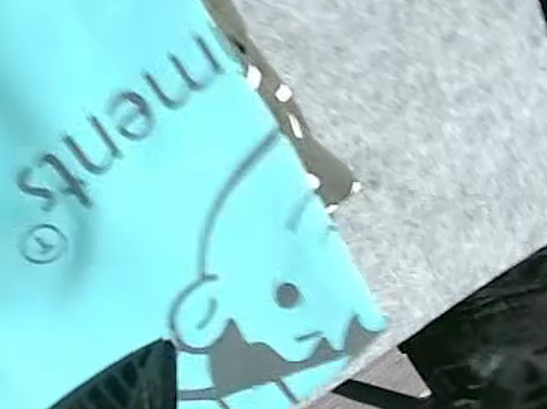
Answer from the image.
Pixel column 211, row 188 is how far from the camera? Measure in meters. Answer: Estimated at 0.187 m.
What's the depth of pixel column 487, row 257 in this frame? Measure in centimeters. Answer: The camera is 34.5 cm from pixel column 487, row 257.
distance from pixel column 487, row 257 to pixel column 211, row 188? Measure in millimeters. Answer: Close to 204 mm.
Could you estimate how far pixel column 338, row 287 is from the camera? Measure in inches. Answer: Close to 8.0 in.
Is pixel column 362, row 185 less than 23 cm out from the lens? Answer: No
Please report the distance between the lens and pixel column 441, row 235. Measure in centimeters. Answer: Depth: 33.1 cm.
